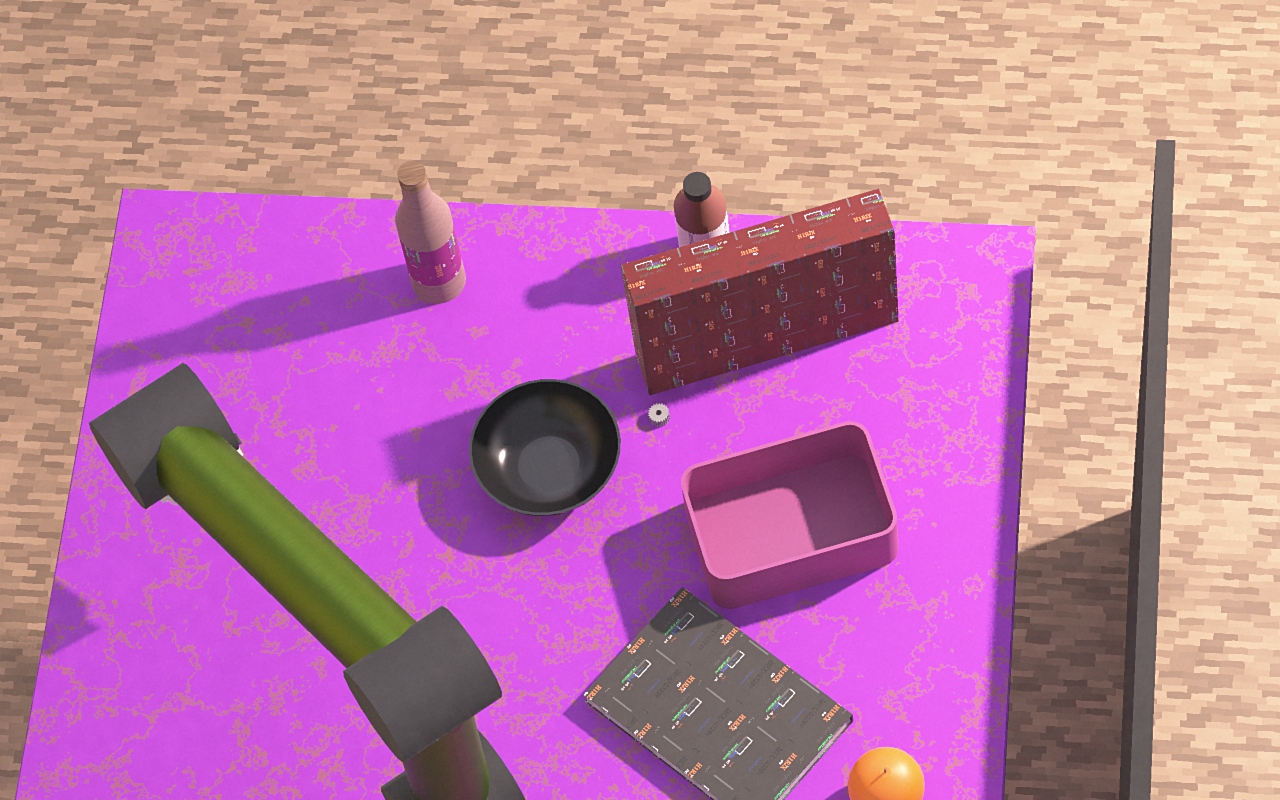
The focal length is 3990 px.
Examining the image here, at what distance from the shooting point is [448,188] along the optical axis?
527.7 centimetres

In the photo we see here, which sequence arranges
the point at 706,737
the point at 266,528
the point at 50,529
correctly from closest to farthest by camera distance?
the point at 266,528, the point at 706,737, the point at 50,529

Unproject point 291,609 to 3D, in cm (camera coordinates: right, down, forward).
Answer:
(-32.3, 19.4, 369.1)

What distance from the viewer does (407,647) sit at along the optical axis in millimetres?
3590

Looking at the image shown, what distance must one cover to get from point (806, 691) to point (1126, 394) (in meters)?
1.096

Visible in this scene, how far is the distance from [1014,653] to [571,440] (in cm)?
86.8

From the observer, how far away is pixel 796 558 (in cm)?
411.3

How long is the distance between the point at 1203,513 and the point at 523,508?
3.662 feet

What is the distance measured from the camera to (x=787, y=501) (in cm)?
422.4

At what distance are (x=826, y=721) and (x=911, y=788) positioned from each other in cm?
13.2

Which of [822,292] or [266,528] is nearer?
[266,528]

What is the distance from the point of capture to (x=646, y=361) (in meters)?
4.229

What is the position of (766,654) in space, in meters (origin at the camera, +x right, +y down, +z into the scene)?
(0.131, 0.263, 4.126)

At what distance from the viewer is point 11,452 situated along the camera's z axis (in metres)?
5.146

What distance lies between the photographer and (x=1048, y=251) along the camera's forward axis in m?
5.161

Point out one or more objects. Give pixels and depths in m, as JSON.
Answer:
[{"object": "gear", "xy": [659, 415], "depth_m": 4.272}, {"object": "book", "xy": [717, 705], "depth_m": 4.104}]

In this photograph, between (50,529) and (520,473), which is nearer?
(520,473)

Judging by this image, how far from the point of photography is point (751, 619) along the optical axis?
4167mm
